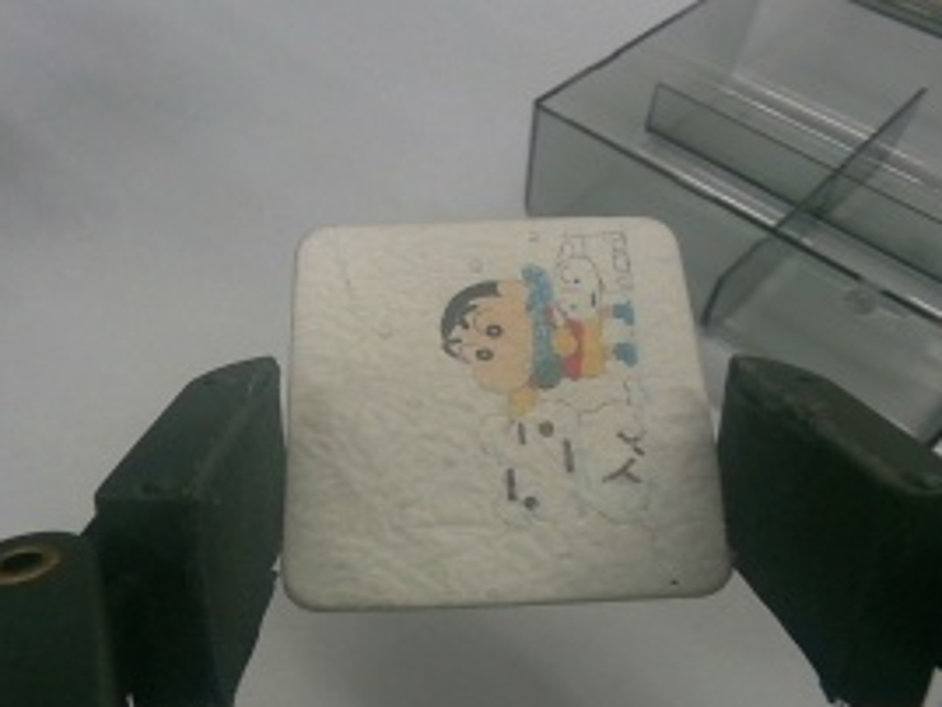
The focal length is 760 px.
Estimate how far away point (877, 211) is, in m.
0.21
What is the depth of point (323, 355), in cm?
9.7
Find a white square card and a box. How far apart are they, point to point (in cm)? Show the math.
White square card: at (502, 411), depth ≈ 9.4 cm
Box: at (933, 194), depth ≈ 23.5 cm
Gap in the image plane ≈ 16.1 cm
Depth gap = 23.5 − 9.4 = 14.1 cm
Total distance = √(gap in the image plane² + depth gap²) = √(16.1² + 14.1²) = 21.4 cm
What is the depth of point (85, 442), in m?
0.18
